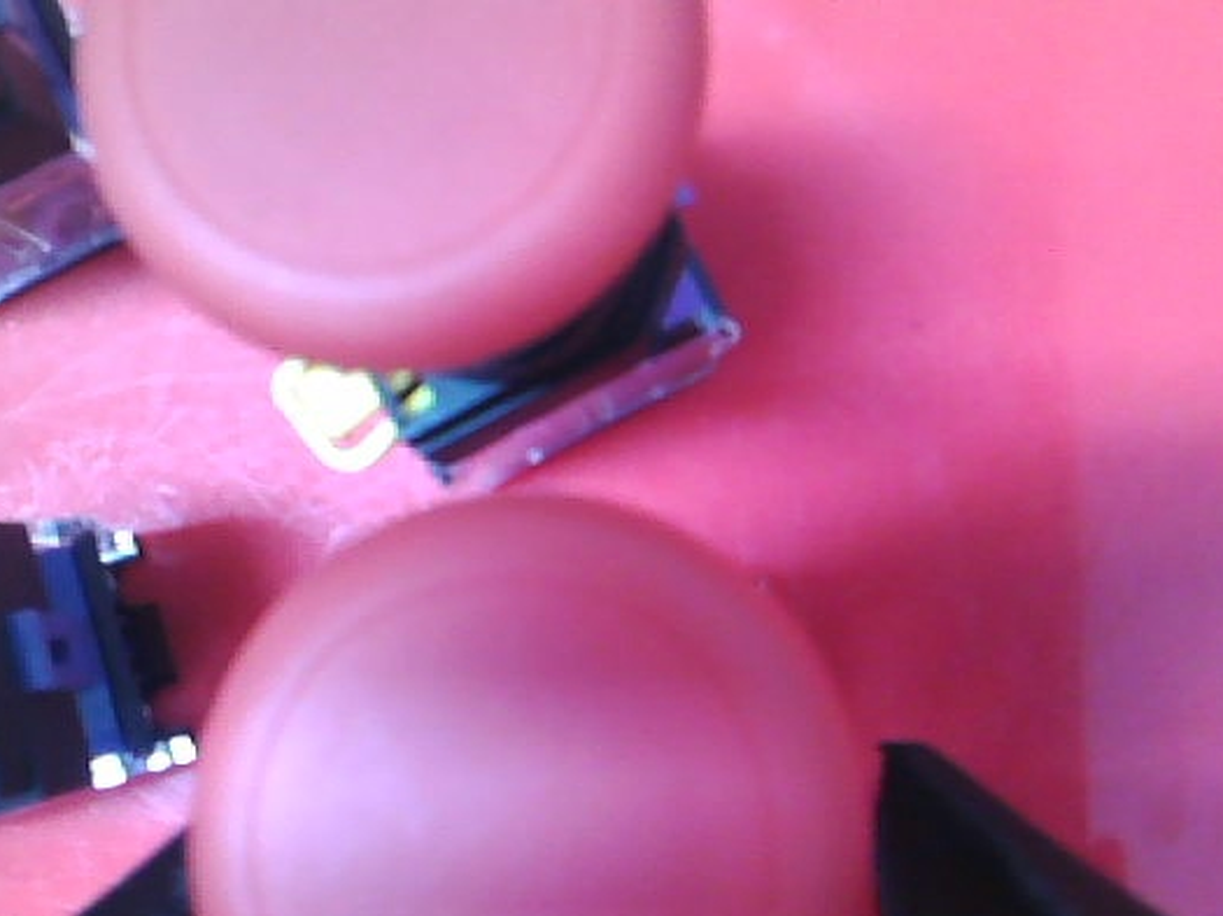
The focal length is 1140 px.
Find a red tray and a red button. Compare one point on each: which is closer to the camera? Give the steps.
Red tray: pixel (1002, 350), depth ≈ 13.8 cm
Red button: pixel (529, 805), depth ≈ 6.2 cm
Depths: 6.2 < 13.8
Closer to the camera: red button
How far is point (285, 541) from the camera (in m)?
0.143
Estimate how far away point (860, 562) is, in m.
0.138
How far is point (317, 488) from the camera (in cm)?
14.3
